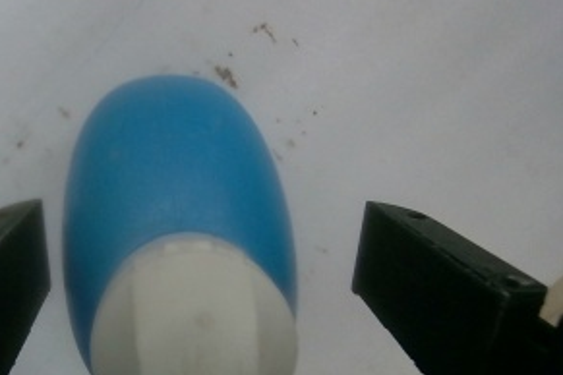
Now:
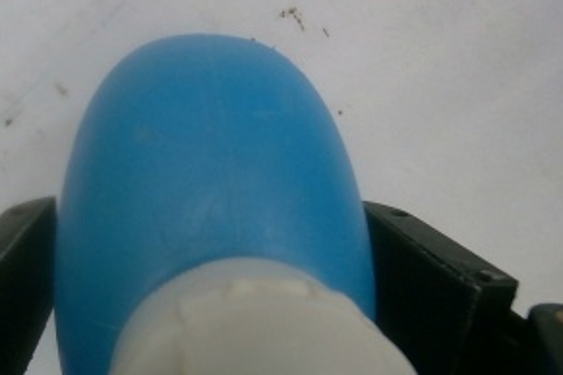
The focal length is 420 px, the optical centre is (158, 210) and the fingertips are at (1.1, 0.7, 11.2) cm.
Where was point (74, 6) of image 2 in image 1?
[70, 39]
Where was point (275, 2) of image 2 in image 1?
[247, 20]
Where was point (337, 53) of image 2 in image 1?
[307, 59]
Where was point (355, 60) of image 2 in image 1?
[324, 65]
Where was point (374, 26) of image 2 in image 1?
[339, 32]
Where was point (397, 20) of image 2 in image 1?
[360, 25]
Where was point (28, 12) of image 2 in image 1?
[30, 47]
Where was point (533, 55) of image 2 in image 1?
[489, 47]
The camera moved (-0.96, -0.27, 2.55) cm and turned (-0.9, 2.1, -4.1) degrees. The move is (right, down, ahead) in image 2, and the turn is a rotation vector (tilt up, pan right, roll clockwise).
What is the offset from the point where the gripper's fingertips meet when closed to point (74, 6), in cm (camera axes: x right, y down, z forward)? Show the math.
In image 1: (70, 39)
Lens distortion: small
With the camera's turn undone = (70, 39) rotated by (0.9, -2.1, 4.1) degrees = (66, 23)
Parallax in y = 23 - 6 = 17 px
Pixels from centre = 23 - 210 = -187 px
Depth = (focal length * move down - pixels from centre * move ahead) / parallax = (420 * (-0.27) - (-187) * 2.55) / 17 = (-113.4 - (-476.85)) / 17 = 363.45 / 17 = 21.4 cm
Right of the camera = (x - centre x) * depth / focal length = (74 - 158) * 21.4 / 420 = -4.3 cm
Down from the camera = (y - centre y) * depth / focal length = (6 - 210) * 21.4 / 420 = -10.4 cm
From the fingertips = (right, down, depth) - fingertips = (-4.3, -10.4, 21.4) - (1.1, 0.7, 11.2) = (-5.4, -11.1, 10.2) cm
Would the fingertips close on that exact spot? no
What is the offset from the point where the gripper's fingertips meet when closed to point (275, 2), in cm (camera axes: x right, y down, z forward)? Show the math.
In image 1: (247, 20)
Lens distortion: small
With the camera's turn undone = (247, 20) rotated by (0.9, -2.1, 4.1) degrees = (245, 20)
Parallax in x = 245 - 275 = -30 px
Pixels from centre = 245 - 158 = 87 px
Depth = (focal length * move right - pixels from centre * move ahead) / parallax = (420 * (-0.96) - 87 * 2.55) / (-30) = (-403.2 - 221.85) / (-30) = -625.05 / (-30) = 20.8 cm
Right of the camera = (x - centre x) * depth / focal length = (275 - 158) * 20.8 / 420 = 5.8 cm
Down from the camera = (y - centre y) * depth / focal length = (2 - 210) * 20.8 / 420 = -10.3 cm
From the fingertips = (right, down, depth) - fingertips = (5.8, -10.3, 20.8) - (1.1, 0.7, 11.2) = (4.7, -11.0, 9.6) cm
Would the fingertips close on that exact spot? no
